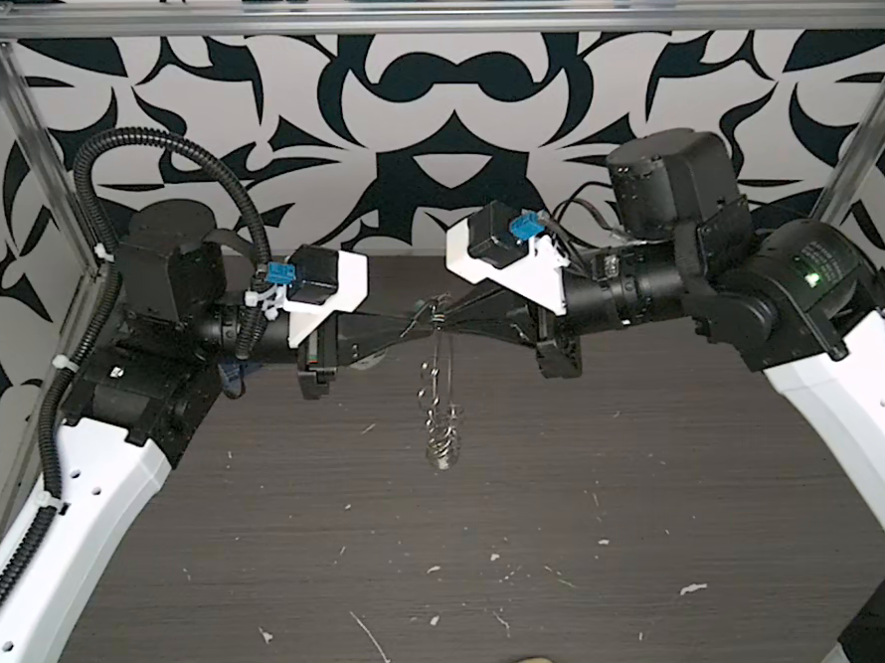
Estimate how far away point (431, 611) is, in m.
0.870
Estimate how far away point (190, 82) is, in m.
1.028
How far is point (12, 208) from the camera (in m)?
1.052
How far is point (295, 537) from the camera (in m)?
0.929
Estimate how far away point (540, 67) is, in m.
1.026
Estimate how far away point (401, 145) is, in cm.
112.5
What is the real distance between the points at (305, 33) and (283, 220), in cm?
32.1
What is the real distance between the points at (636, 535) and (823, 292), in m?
0.584
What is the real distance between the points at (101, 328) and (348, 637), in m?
0.497
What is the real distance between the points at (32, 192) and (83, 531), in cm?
83.6
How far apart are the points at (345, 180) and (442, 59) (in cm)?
24.7
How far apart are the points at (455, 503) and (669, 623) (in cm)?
28.5
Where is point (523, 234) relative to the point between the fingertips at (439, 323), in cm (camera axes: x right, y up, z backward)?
4.8, 5.4, 12.0
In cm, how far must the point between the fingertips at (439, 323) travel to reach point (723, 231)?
21.7
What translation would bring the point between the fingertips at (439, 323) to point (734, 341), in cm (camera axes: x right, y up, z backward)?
16.7, -1.2, 14.5
